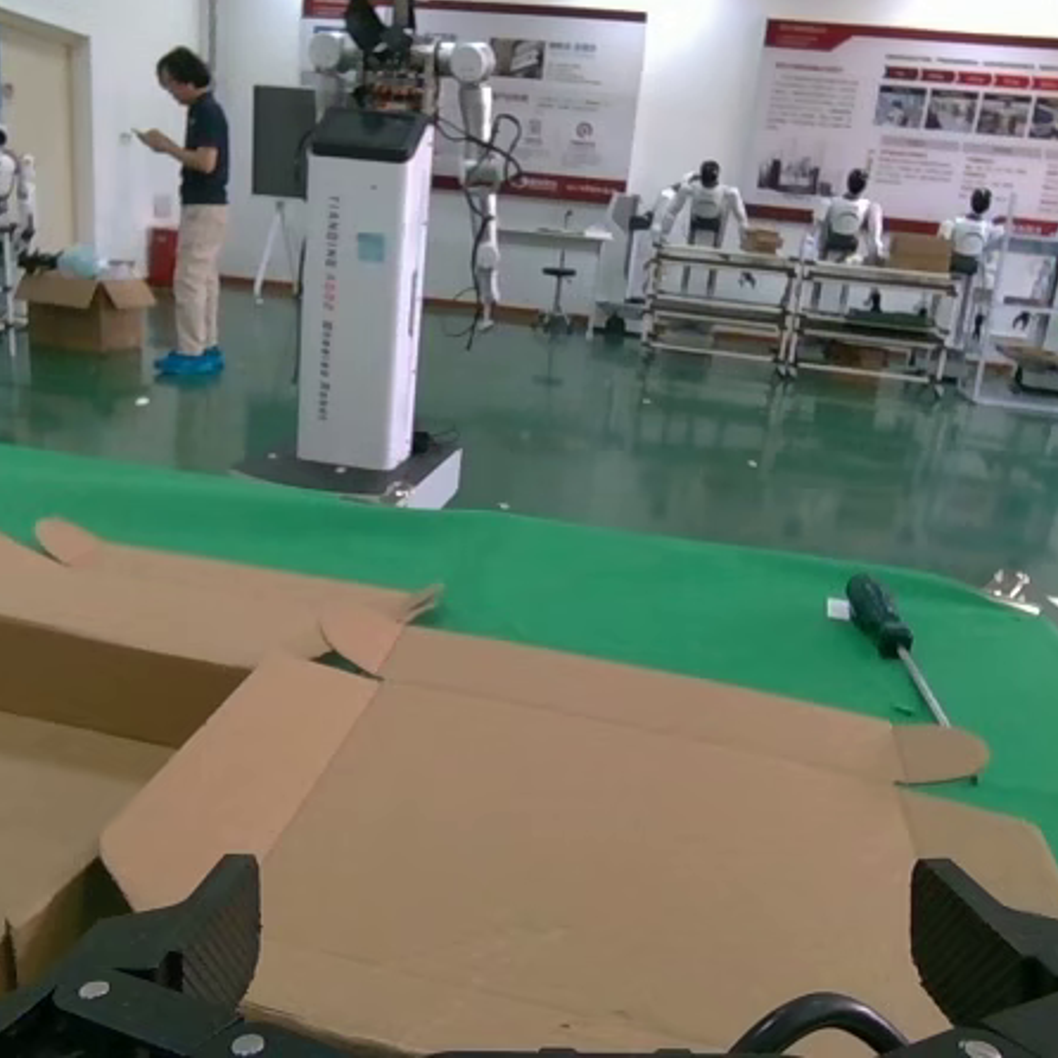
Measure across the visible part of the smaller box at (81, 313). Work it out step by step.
True size ≈ 60.2 cm
Endpoints: (30, 309), (143, 319)
Size in the image = √((143 - 30)² + (319 - 309)²) = 113 px
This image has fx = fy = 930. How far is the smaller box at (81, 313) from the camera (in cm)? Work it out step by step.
Distance = focal length × true size / size in the image = 930 × 60.2 / 113 = 495.5 cm
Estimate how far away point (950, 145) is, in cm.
627.9
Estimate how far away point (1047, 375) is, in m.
5.915
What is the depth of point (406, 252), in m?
2.491
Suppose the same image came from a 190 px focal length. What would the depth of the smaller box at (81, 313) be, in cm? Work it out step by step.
Distance = focal length × true size / size in the image = 190 × 60.2 / 113 = 101.2 cm
